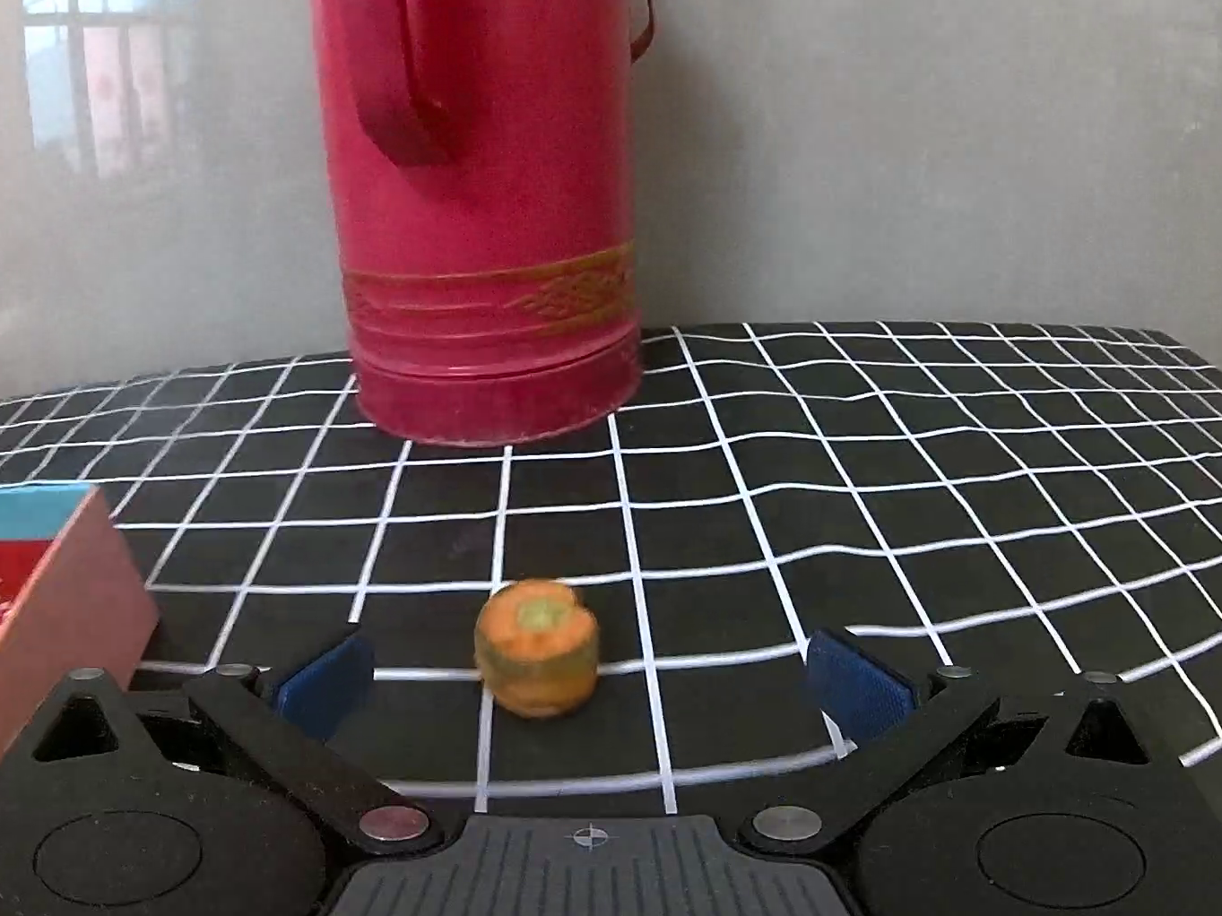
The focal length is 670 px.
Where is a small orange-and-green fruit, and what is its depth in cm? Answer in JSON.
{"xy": [539, 661], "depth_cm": 16.3}
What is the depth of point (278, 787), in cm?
6.1
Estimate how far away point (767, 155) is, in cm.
36.5
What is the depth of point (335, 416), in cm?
31.8
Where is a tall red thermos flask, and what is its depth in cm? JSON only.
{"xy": [494, 146], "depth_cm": 22.6}
